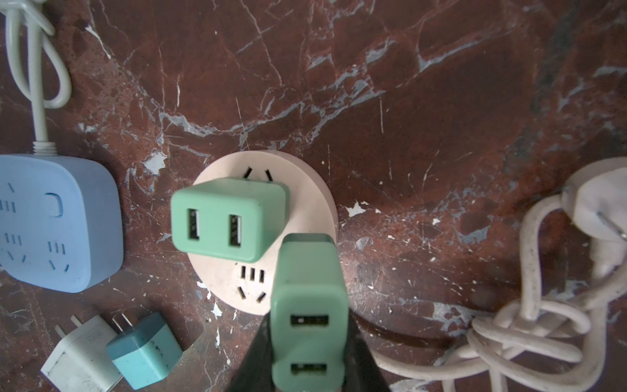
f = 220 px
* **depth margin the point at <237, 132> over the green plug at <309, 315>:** 8.7 cm
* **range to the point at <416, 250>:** 15.0 cm
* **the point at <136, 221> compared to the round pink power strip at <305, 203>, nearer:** The round pink power strip at <305, 203>
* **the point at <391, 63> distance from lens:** 13.3 cm
